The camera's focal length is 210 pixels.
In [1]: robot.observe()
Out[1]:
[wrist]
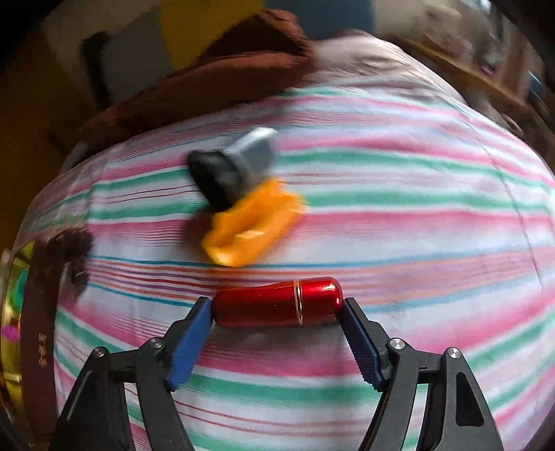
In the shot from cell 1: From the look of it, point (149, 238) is 0.16 m from the camera.
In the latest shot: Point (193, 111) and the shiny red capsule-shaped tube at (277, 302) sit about 0.27 m from each other.
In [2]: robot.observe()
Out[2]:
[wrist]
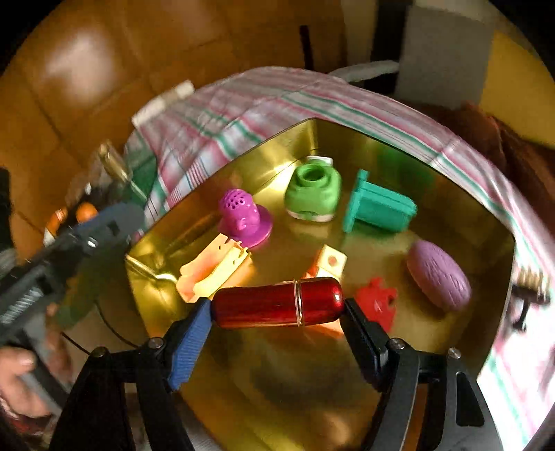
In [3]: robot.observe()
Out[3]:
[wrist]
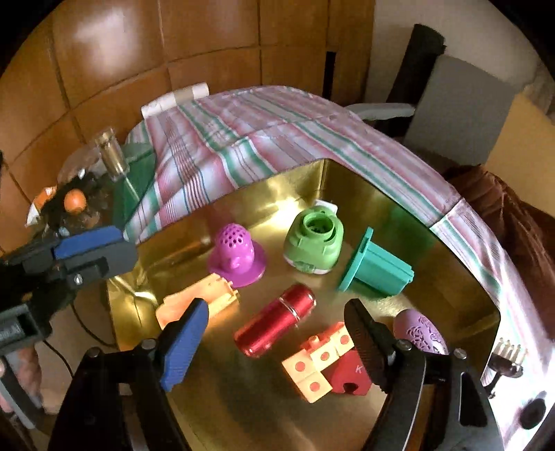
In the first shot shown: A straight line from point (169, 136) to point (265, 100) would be 0.13 m long.
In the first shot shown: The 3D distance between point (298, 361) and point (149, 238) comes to 0.15 m.
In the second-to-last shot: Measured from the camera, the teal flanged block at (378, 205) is 0.17 m away.
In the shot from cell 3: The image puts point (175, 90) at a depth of 0.60 m.
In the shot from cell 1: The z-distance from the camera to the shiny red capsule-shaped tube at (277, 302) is 0.10 m.
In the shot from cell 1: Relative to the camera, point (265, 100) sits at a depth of 0.24 m.
